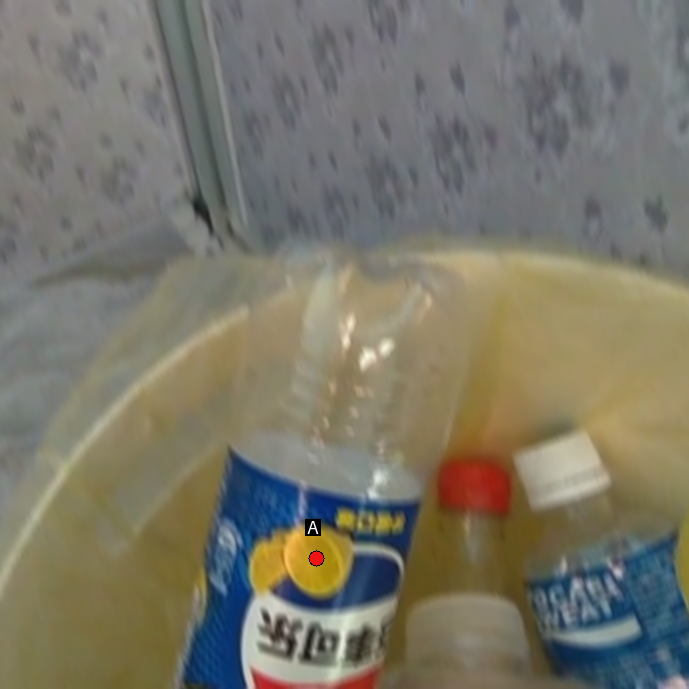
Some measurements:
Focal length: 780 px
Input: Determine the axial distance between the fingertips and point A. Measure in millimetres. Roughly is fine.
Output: 72 mm
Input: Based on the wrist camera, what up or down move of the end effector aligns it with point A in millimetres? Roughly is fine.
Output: Down: 82 mm
